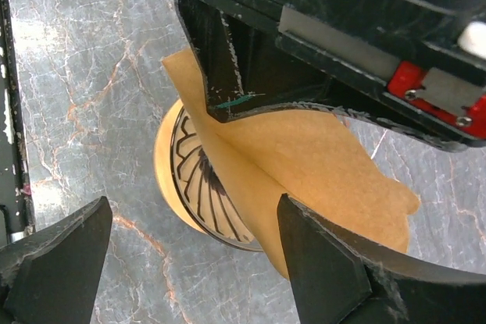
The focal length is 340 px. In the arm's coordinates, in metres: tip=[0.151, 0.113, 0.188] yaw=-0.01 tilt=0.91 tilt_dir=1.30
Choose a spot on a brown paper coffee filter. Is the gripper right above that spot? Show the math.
Brown paper coffee filter: at (290, 151)
Going straight down, the gripper lands at: (136, 180)
Gap right in the picture ≈ 0.047 m
Gap up in the picture ≈ 0.023 m
Picture right, in the arm's axes = (cos(yaw), sin(yaw)) = (cos(-0.01), sin(-0.01)) = (1.000, -0.010)
Picture up, in the arm's axes = (-sin(yaw), cos(yaw)) = (0.010, 1.000)
Move = gap right × picture right + gap up × picture up = 0.047 × (1.000, -0.010) + 0.023 × (0.010, 1.000) = (0.047, 0.023) m
Target = tip + move = (0.151, 0.113) + (0.047, 0.023) = (0.198, 0.136) m
Length of the move = √(0.047² + 0.023²) = 0.052 m
Lined up (within 0.02 m)? 0.052 ≥ 0.02, so no
